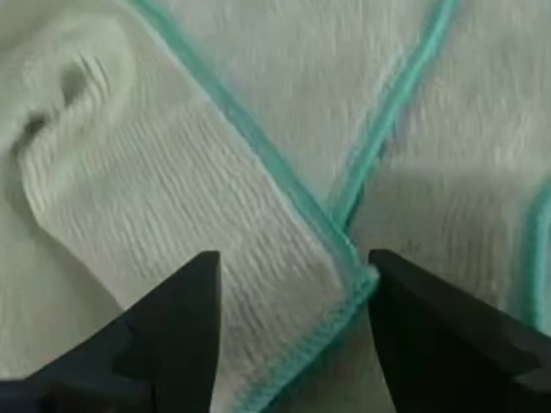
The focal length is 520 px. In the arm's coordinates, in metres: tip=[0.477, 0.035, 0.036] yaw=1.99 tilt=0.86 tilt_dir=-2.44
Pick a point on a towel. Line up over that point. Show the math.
Towel: pixel (436, 95)
Spot straight below the gripper: (314, 285)
Offset right in the picture ≈ 0.035 m
Offset up in the picture ≈ 0.056 m
Picture right, in the arm's axes = (cos(yaw), sin(yaw)) = (cos(1.99), sin(1.99)) = (-0.407, 0.913)
Picture up, in the arm's axes = (-sin(yaw), cos(yaw)) = (-0.913, -0.407)
Move = offset right × picture right + offset up × picture up = 0.035 × (-0.407, 0.913) + 0.056 × (-0.913, -0.407) = (-0.065, 0.009) m
Target = tip + move = (0.477, 0.035) + (-0.065, 0.009) = (0.412, 0.044) m
Length of the move = √((-0.065)² + 0.009²) = 0.066 m
Already lined up (within 0.02 m)? 0.066 ≥ 0.02, so no
